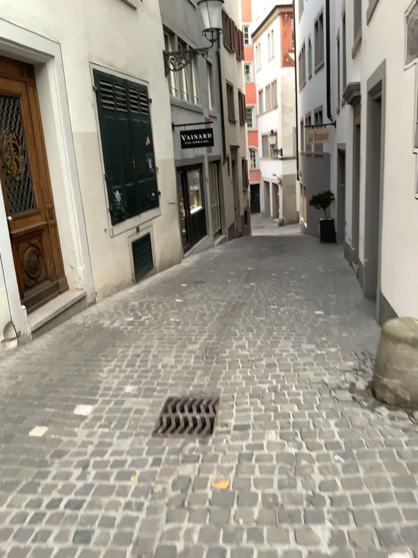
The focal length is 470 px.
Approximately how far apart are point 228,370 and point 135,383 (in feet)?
2.37

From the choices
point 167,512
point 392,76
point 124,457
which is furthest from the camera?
point 392,76

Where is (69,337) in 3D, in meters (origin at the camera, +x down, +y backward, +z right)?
(0.59, -4.60, -1.38)

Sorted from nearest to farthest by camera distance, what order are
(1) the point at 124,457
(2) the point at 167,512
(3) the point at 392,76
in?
(2) the point at 167,512, (1) the point at 124,457, (3) the point at 392,76

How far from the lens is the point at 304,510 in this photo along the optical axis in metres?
2.07

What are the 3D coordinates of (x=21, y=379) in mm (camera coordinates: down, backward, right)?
(793, -3648, -1466)

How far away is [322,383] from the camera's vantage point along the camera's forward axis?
3.23 m

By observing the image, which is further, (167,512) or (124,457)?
(124,457)

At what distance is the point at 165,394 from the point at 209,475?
1.03 meters

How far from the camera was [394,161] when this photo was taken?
12.0ft

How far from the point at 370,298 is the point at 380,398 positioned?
7.21 feet

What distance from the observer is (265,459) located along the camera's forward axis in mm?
2449

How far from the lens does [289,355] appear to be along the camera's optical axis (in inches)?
150

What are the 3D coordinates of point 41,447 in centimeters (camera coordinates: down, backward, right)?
(99, -273, -98)

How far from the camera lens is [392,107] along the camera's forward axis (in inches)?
139

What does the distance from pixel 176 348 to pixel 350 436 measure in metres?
1.94

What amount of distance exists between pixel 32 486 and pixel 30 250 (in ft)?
10.1

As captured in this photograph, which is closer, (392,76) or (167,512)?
(167,512)

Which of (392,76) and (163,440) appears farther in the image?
(392,76)

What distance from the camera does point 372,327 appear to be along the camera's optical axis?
4.35 meters

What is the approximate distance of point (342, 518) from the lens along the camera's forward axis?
1993 mm

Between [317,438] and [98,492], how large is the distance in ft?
3.92

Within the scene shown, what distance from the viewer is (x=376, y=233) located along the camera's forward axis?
167 inches
